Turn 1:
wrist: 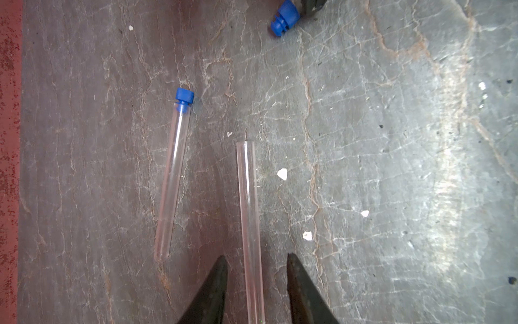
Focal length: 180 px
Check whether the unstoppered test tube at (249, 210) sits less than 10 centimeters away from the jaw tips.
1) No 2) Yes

2

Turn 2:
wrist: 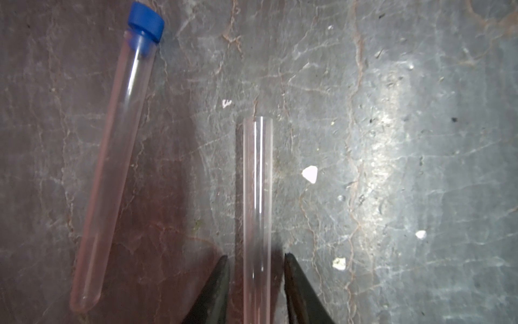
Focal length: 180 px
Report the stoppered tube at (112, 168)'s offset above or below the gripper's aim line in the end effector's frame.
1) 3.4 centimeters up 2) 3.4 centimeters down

1

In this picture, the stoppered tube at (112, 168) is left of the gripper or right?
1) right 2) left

2

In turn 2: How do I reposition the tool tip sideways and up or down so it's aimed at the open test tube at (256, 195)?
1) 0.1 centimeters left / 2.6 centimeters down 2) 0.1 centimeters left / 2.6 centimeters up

2

